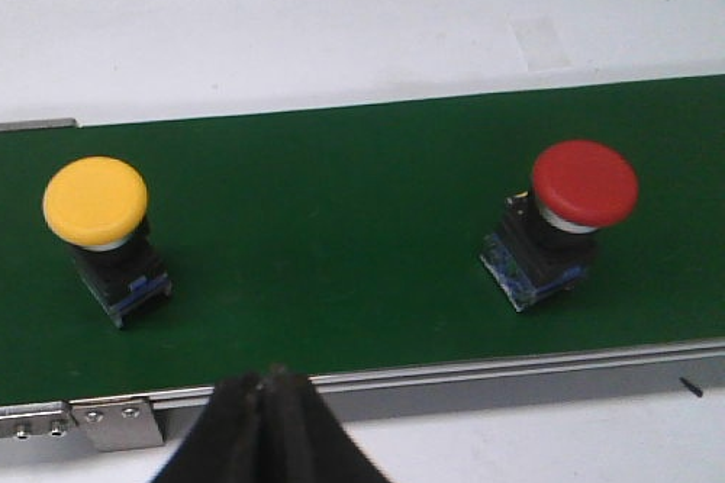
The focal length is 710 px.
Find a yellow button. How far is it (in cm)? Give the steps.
Position in the image: (94, 200)
Edges: (42, 201), (145, 201)
Size in pixels = 145 - 42 = 103 px
True size ≈ 3.8 cm
Distance = focal length × true size / size in pixels = 710 × 3.8 / 103 = 26.2 cm
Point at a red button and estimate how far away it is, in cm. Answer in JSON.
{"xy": [585, 182], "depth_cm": 27.4}
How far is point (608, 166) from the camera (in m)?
0.277
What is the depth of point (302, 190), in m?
0.354
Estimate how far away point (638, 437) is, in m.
0.364
